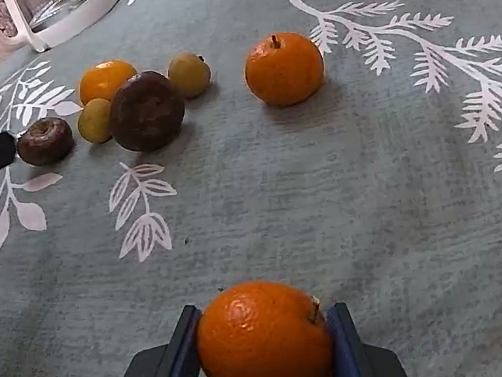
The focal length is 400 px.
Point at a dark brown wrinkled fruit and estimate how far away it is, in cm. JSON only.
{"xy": [146, 116], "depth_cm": 20.2}
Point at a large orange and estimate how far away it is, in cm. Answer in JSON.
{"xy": [262, 337], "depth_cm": 9.4}
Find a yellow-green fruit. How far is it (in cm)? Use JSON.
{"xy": [190, 75], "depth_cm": 22.7}
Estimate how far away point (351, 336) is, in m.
0.10
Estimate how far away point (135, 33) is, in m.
0.34
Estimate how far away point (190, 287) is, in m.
0.15
